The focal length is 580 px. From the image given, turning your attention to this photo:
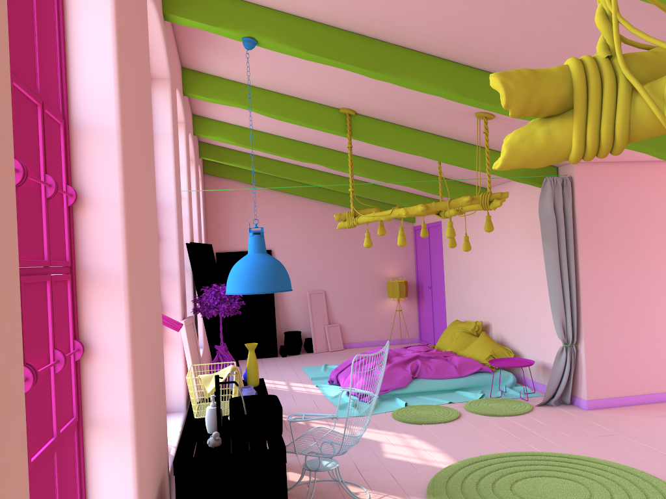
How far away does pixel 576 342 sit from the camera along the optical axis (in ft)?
22.8

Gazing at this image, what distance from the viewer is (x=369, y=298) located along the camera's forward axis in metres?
12.5

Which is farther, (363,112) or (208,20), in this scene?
(363,112)

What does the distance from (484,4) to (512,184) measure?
481cm

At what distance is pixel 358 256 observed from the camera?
12511mm

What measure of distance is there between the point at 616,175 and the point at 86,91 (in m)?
6.39

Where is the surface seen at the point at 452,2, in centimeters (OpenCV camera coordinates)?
(80, -170, 388)

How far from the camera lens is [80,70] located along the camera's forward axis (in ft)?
7.51

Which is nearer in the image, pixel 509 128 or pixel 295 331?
pixel 509 128

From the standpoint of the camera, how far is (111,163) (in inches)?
90.8

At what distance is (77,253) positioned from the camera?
2.28m

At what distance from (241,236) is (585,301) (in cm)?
724

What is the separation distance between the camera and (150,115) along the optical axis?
10.8ft

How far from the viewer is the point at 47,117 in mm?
2052

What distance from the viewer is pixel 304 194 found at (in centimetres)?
1219

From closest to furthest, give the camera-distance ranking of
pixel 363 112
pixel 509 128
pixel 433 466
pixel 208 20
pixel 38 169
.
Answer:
pixel 38 169 < pixel 208 20 < pixel 433 466 < pixel 509 128 < pixel 363 112

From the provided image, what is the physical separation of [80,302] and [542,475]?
404 cm

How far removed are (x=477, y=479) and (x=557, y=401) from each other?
2.85m

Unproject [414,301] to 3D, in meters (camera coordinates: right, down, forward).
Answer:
(1.80, 1.01, 12.73)

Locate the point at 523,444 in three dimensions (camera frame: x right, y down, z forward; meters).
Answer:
(1.88, 1.87, 5.70)

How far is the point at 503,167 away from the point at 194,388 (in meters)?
4.07

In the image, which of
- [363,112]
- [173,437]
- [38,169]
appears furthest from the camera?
[363,112]
